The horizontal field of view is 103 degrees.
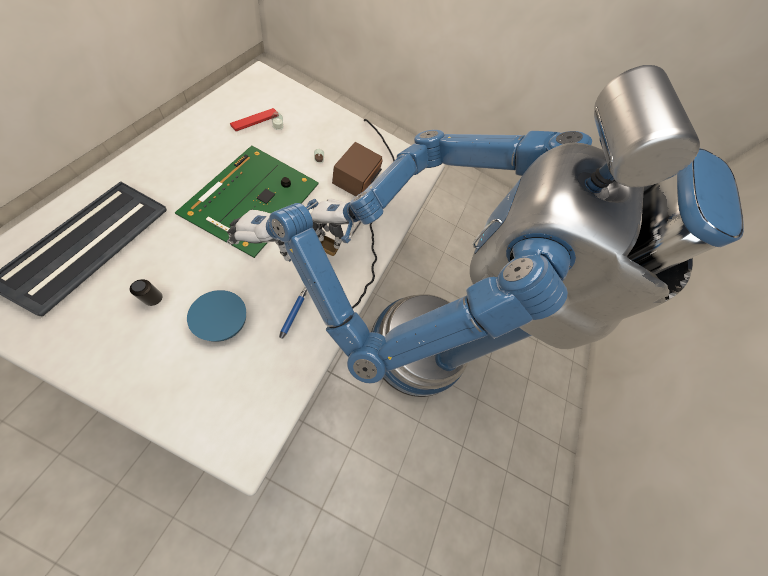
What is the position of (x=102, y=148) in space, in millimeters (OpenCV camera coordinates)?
(-1862, -923, 2009)

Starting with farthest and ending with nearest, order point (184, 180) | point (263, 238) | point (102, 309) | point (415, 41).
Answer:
point (415, 41) > point (184, 180) > point (102, 309) > point (263, 238)

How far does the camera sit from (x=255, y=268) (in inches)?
46.64

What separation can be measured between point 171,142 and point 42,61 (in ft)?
3.215

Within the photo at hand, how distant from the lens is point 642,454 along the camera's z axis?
5.155ft

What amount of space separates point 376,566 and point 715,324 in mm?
2109

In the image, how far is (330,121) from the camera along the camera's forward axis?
1612mm

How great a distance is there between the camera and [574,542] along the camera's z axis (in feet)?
5.449

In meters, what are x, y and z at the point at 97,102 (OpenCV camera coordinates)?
(-1.751, -1.134, 1.856)

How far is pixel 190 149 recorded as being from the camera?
1.342m

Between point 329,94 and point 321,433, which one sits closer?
point 321,433

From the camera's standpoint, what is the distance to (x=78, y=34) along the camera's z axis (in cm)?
162.0

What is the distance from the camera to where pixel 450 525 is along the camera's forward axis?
162.7 cm

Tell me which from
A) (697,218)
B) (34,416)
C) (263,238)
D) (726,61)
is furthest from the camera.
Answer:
(726,61)

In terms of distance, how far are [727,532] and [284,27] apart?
4.090 m

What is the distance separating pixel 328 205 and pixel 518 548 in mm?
2031

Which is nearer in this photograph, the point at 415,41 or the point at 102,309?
the point at 102,309

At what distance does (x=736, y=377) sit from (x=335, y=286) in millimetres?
1856

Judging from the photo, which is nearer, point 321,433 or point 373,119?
point 321,433

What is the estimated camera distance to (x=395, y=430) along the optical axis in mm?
1760

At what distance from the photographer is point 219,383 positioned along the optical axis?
3.267 feet

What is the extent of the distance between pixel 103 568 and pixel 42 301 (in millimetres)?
1189

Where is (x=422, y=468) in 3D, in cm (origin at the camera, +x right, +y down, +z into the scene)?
(21.7, 101.6, 171.0)
